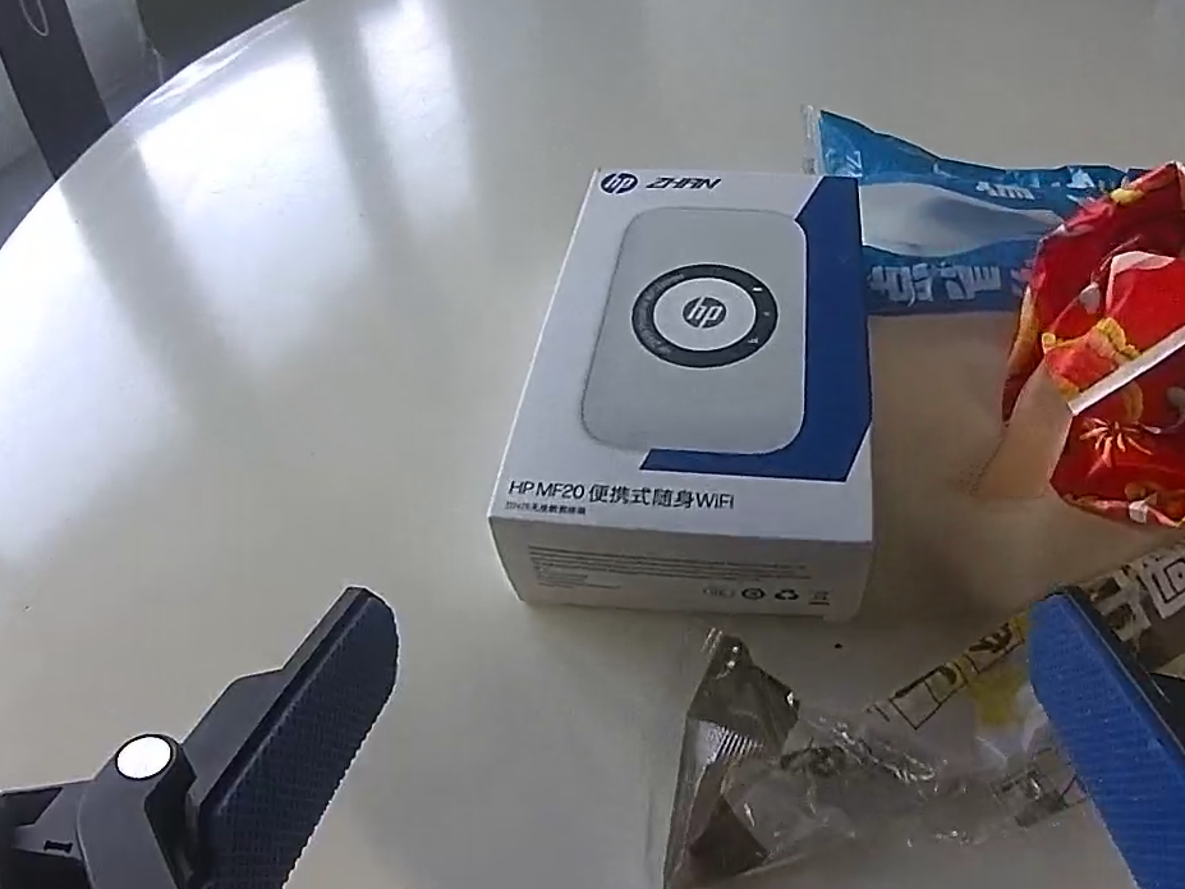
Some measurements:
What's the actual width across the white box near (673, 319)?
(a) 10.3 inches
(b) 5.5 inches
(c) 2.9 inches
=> c
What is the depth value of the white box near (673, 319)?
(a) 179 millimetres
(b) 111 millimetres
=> a
